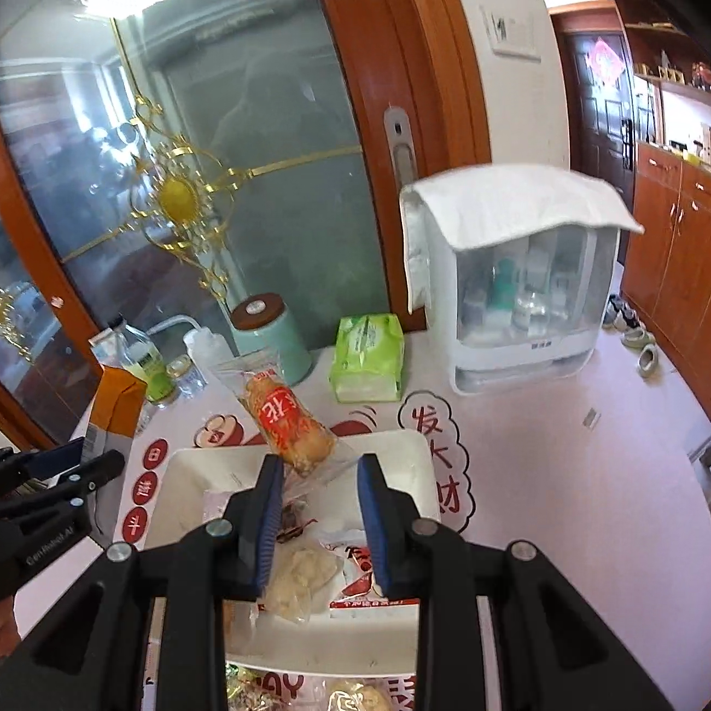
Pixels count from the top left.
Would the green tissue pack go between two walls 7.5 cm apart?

No

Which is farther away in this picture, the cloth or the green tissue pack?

The green tissue pack

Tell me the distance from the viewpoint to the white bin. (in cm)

41.0 cm

